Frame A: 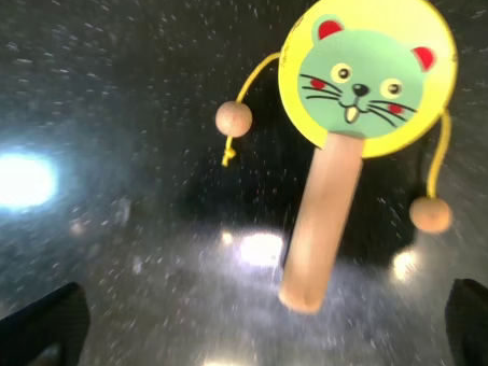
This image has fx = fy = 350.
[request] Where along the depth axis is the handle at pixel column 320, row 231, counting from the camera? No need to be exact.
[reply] Approx. 11 centimeters
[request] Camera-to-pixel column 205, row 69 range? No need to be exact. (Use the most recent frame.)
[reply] Approx. 12 centimeters
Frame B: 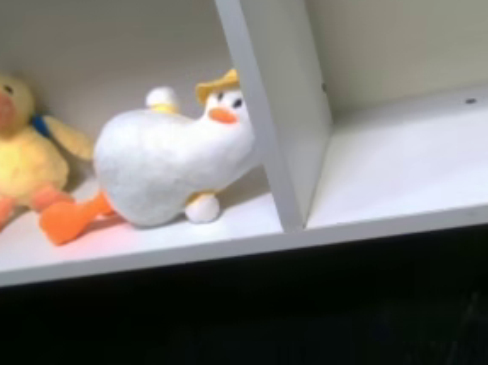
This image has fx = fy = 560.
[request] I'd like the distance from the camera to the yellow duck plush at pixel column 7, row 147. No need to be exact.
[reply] Approx. 47 centimeters
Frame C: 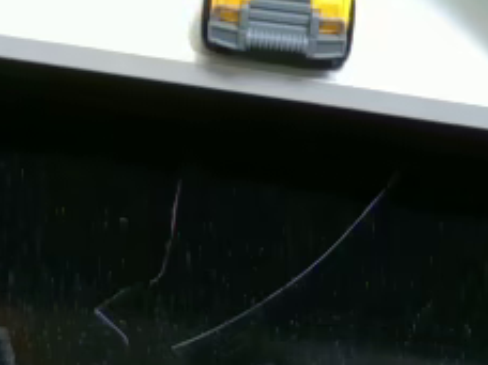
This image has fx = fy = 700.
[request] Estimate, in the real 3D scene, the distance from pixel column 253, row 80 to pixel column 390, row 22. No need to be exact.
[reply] Approx. 9 centimeters
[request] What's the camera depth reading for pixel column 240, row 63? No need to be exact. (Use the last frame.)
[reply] Approx. 30 centimeters
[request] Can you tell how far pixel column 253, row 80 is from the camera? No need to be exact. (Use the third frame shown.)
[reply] Approx. 29 centimeters
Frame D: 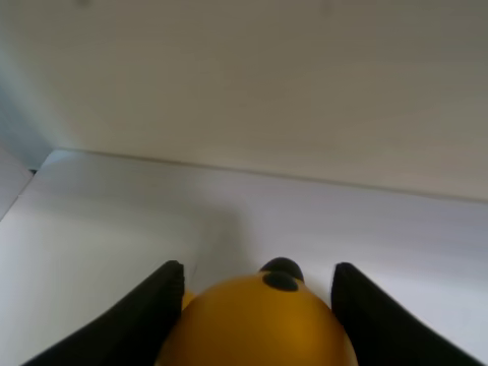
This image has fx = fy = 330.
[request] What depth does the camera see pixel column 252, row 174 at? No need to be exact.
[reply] Approx. 24 centimeters
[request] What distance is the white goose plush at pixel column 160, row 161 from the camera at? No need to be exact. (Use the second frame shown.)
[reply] Approx. 35 centimeters
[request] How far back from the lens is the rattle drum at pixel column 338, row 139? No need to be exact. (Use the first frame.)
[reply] Approx. 10 centimeters
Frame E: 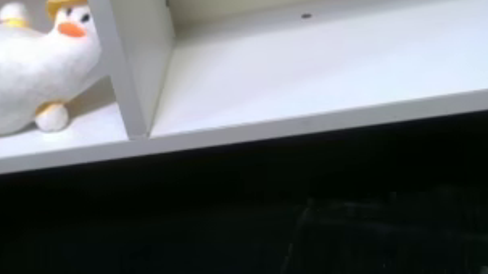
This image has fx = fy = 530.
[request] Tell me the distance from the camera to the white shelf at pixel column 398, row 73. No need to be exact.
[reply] Approx. 34 centimeters
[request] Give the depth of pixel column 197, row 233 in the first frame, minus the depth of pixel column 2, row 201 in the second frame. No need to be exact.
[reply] -34 centimeters
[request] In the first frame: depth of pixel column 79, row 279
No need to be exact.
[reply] Approx. 15 centimeters
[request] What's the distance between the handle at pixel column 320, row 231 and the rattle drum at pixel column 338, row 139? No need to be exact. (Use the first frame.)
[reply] Approx. 3 centimeters
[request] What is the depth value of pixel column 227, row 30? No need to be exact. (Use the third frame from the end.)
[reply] Approx. 27 centimeters
